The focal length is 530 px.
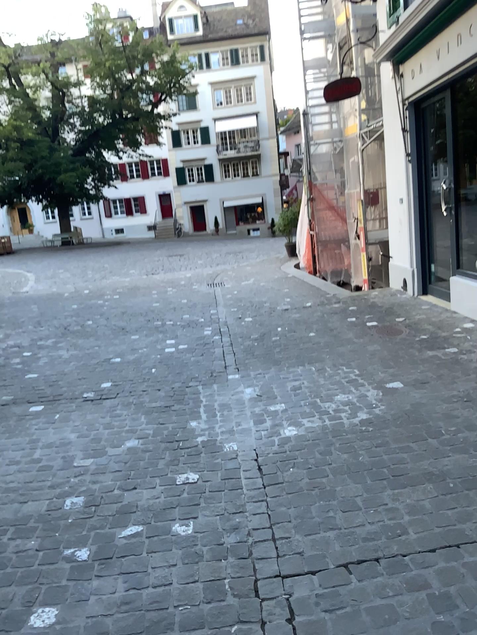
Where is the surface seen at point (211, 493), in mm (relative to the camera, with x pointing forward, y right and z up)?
(2559, -127, -888)

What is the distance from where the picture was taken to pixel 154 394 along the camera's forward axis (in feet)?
13.3

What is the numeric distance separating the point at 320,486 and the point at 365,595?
0.75 m

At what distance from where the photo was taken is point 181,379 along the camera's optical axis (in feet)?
14.3

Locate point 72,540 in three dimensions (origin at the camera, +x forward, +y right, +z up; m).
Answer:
(2.27, -0.71, -0.99)

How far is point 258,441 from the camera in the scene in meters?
3.10

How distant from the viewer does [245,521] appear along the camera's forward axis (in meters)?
2.32

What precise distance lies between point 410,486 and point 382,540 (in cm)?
42

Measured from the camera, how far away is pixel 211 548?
2.15 m

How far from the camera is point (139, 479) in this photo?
2.76 metres

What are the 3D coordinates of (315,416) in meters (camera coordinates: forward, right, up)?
(3.34, 0.49, -0.67)

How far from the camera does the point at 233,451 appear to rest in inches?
118

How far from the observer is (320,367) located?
169 inches

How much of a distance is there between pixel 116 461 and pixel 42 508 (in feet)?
1.69

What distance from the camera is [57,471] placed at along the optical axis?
2.94 metres

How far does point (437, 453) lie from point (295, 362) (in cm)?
195

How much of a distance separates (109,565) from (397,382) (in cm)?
235
